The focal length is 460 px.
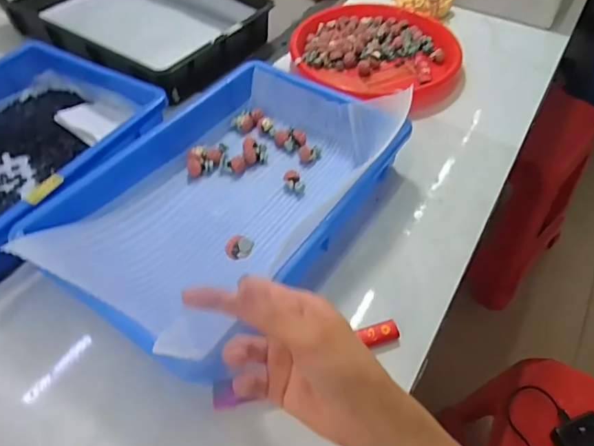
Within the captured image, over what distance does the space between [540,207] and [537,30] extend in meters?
0.535

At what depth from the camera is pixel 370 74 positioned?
0.695 meters

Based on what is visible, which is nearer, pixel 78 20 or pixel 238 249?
pixel 238 249

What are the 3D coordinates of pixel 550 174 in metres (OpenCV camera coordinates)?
(0.629, -0.121, 1.110)

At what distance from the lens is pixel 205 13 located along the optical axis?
0.764m

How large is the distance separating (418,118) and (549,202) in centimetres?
69.3

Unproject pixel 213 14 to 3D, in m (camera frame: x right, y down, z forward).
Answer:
(-0.135, -0.341, 0.757)

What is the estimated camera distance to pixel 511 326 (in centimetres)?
123.5

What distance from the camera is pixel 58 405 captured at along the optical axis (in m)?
0.398

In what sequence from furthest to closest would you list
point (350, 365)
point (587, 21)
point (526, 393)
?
point (587, 21) > point (526, 393) > point (350, 365)

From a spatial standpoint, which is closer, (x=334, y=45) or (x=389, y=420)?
(x=389, y=420)

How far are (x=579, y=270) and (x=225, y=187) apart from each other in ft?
4.103

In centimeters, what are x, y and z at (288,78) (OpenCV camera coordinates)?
(-1.0, -18.7, 59.7)

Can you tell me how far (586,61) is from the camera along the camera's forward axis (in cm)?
165.0

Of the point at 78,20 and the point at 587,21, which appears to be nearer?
the point at 78,20

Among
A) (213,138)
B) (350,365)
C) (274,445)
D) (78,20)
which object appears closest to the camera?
(350,365)

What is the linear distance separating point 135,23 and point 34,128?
28.8cm

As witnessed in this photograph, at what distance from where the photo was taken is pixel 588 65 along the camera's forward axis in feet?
5.396

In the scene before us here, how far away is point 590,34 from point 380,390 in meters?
1.807

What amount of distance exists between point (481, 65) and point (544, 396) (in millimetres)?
524

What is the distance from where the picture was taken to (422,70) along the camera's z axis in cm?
68.7

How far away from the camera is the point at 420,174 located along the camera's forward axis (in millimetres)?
572

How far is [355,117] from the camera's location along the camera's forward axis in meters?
0.548
